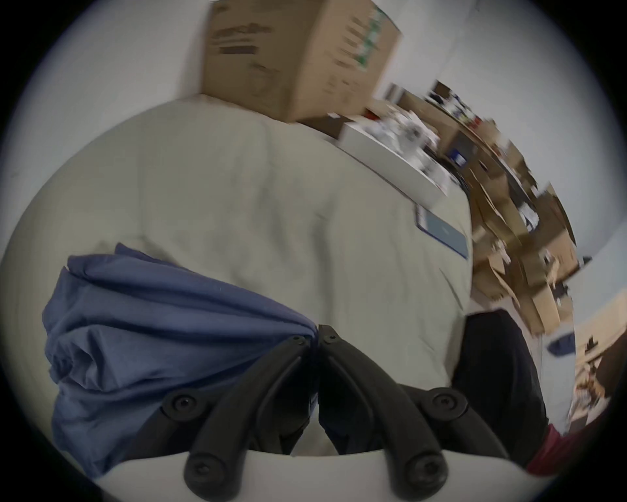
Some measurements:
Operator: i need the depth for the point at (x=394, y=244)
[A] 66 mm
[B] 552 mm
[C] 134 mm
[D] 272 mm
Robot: D
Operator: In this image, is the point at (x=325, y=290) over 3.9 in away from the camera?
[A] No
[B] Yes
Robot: B
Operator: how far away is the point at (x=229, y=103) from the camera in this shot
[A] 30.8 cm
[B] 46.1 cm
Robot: B
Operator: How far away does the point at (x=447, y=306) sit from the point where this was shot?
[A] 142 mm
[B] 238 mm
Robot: B
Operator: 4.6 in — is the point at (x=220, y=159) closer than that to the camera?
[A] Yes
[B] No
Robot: B
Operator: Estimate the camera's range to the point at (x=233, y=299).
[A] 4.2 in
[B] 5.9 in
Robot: B
